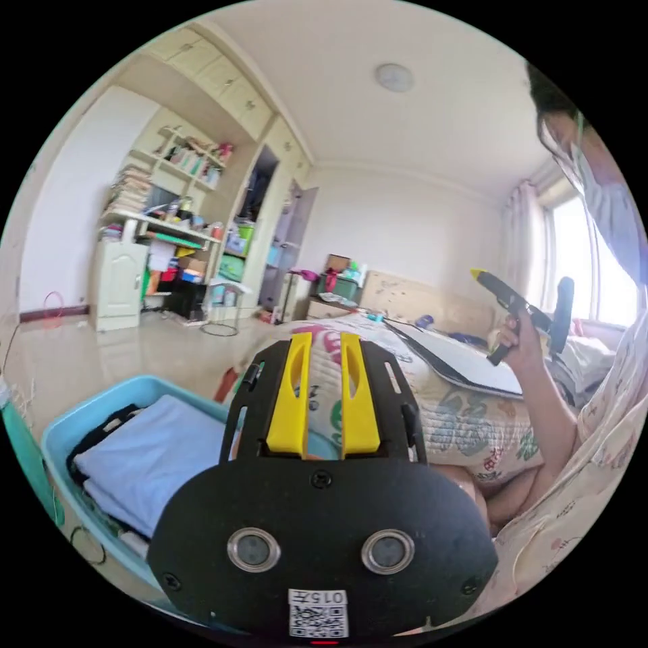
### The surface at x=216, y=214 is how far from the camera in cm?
246

